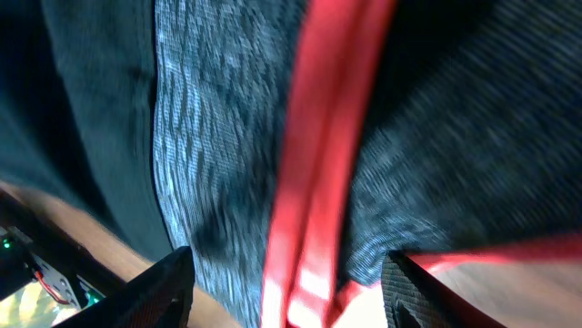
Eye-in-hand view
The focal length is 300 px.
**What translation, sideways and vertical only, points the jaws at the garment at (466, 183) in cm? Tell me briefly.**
5.4 cm right and 2.9 cm up should do it.

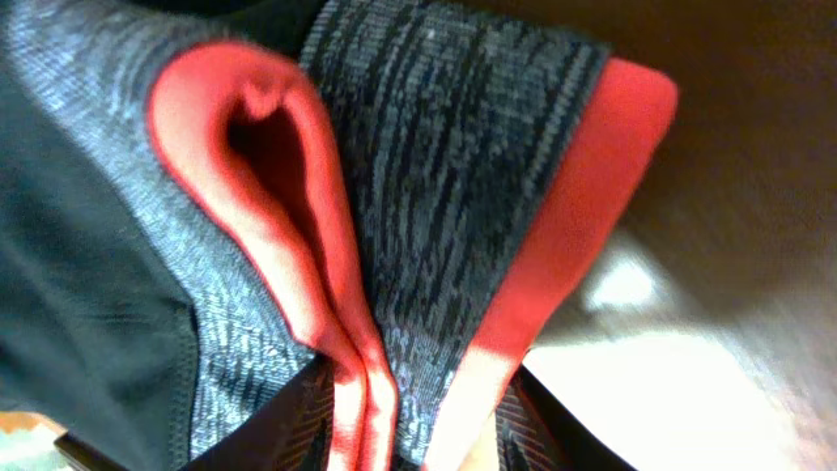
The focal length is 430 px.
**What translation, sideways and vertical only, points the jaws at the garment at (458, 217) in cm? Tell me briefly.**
0.8 cm right and 4.1 cm up should do it.

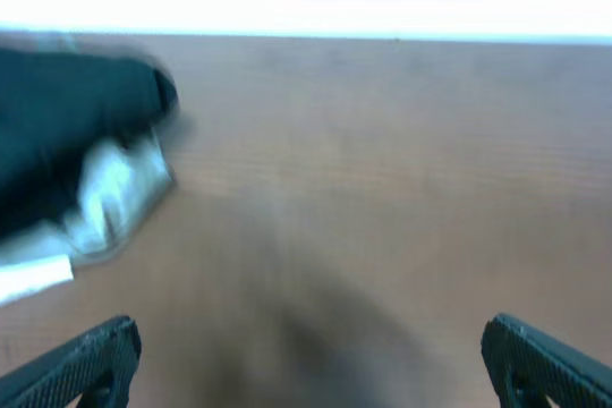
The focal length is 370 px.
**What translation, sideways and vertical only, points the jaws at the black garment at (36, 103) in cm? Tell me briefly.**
15.9 cm left and 3.2 cm up should do it.

